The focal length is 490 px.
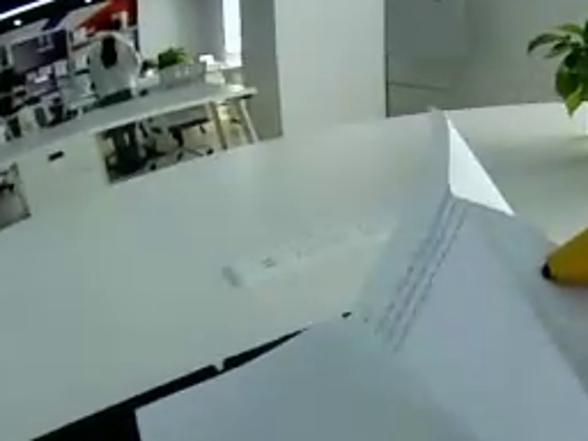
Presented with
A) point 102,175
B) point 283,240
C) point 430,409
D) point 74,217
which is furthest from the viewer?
point 102,175

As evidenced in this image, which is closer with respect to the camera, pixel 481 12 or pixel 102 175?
pixel 102 175

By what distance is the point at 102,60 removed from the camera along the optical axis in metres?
4.213

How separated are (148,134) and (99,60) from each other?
914 mm

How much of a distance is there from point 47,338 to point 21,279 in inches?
8.66

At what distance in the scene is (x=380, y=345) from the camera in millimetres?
337

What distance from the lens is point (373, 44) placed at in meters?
2.964

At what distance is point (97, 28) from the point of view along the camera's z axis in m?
6.194

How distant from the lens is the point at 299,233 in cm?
57.9

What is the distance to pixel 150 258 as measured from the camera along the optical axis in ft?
1.928

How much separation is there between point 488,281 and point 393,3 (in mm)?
3735

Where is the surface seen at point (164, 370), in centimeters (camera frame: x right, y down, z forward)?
(-11.0, 11.4, 37.3)

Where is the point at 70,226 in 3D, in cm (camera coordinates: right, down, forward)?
(-39.6, -1.1, 79.0)

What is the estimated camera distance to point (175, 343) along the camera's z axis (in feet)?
1.335

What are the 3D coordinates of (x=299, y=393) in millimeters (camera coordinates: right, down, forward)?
(1, 116, 314)

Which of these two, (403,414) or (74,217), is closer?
(403,414)

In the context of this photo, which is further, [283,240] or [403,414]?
[283,240]

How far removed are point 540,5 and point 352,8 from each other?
111.5 centimetres

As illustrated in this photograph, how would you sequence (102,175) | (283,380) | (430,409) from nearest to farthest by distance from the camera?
(430,409)
(283,380)
(102,175)

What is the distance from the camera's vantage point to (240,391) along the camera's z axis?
1.082 feet

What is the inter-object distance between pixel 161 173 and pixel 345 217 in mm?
526

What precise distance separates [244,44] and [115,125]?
1.191 metres

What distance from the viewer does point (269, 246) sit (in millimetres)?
554
